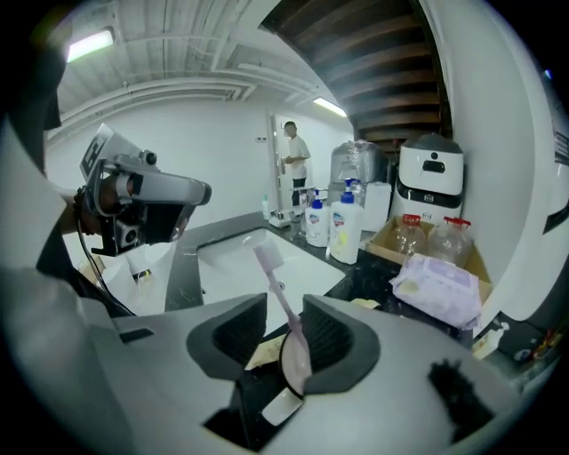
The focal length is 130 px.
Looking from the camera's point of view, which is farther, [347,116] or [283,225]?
[347,116]

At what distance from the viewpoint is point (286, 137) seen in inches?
95.25

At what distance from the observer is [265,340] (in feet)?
0.539

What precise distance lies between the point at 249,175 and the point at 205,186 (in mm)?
2390

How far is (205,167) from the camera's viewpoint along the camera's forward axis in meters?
1.844

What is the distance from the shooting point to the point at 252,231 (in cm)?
59.9

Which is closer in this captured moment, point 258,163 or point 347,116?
point 347,116

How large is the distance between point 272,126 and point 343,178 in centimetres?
188.7

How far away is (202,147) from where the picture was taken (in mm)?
1721

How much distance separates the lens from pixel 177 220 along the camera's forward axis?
0.136 m

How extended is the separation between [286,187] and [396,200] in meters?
2.146

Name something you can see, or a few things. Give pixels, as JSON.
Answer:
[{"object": "pale toothbrush", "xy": [282, 305]}, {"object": "white cup", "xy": [286, 363]}]

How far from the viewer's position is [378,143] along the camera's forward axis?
1623 millimetres

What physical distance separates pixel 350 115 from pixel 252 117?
5.392 ft

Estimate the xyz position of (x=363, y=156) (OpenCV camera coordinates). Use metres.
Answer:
(0.741, -0.666, 1.097)

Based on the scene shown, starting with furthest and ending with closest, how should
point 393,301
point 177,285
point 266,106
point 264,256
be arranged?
point 266,106 > point 177,285 > point 393,301 > point 264,256

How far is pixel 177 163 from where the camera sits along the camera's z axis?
5.232ft

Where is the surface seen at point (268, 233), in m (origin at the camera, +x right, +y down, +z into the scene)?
(-0.070, 0.029, 0.563)
